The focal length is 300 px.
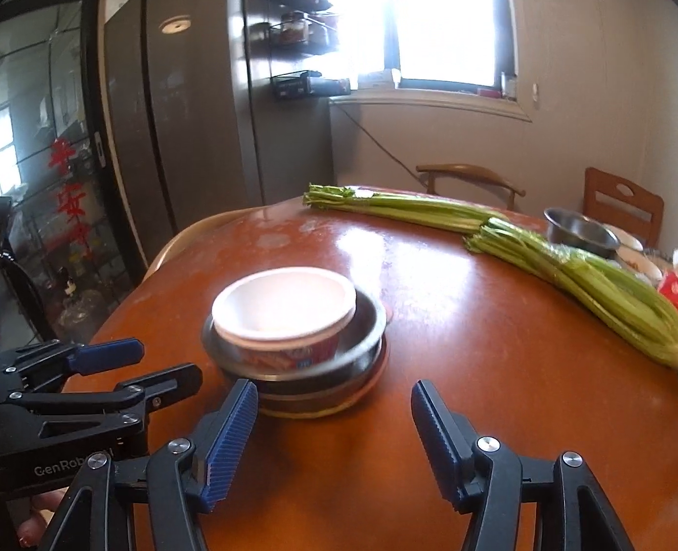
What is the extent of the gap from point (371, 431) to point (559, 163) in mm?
1359

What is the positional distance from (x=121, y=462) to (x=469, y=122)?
141.3 centimetres

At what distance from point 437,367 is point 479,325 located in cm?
8.6

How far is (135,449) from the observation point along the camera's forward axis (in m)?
0.077

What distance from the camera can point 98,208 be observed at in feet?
4.145

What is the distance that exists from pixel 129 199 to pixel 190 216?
0.538 meters

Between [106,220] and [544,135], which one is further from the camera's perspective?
[106,220]

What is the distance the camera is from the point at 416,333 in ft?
1.000

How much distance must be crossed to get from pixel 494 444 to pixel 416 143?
1382 mm

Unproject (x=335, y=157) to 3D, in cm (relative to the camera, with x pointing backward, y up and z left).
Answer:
(-142.4, 58.9, 1.7)

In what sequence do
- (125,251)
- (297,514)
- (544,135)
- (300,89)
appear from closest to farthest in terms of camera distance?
(297,514)
(300,89)
(544,135)
(125,251)

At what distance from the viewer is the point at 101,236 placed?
1.351m

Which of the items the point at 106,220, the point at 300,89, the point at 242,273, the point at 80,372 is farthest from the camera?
the point at 106,220

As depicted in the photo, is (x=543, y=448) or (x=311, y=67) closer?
(x=543, y=448)

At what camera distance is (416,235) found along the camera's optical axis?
1.681 ft

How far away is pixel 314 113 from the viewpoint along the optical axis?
1173 mm

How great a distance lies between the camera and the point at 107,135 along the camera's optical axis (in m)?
1.095

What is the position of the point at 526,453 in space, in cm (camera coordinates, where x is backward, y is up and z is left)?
(-17.5, -13.7, -15.1)

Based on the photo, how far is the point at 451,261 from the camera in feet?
1.417

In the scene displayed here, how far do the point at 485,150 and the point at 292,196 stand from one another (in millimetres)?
853

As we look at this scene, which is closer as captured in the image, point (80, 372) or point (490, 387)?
point (80, 372)

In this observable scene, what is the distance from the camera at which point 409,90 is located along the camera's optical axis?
113.6 cm

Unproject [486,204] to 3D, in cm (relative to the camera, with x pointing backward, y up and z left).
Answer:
(-122.4, 33.2, -66.3)
